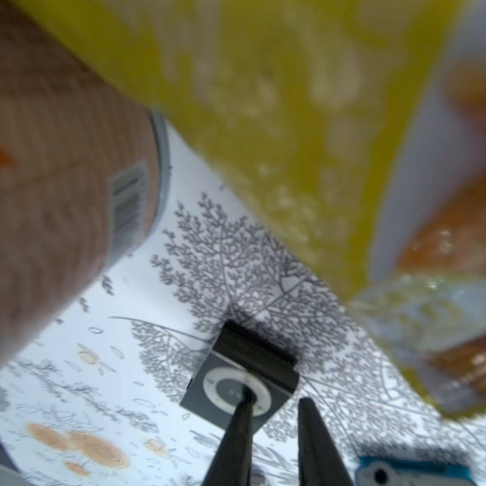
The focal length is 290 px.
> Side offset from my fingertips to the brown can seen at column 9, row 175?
1.4 in left
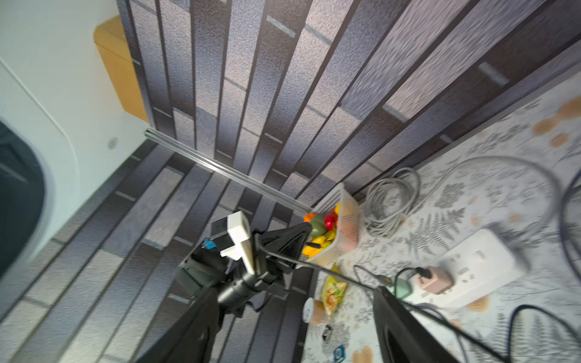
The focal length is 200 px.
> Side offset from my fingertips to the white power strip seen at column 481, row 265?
12.0 in right
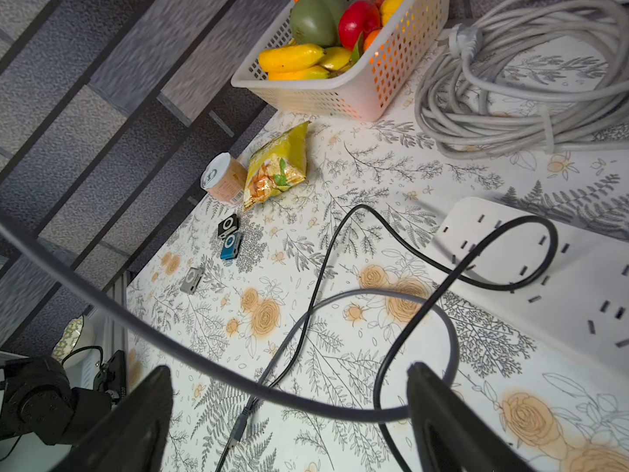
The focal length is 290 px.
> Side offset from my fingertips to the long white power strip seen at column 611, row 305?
7.6 in right
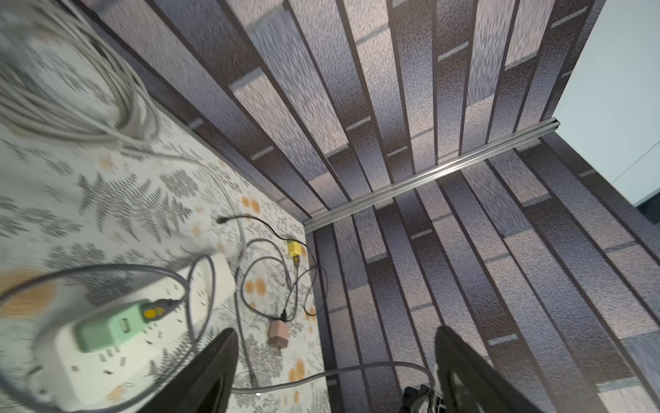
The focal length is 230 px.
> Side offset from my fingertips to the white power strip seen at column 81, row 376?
8.9 in left
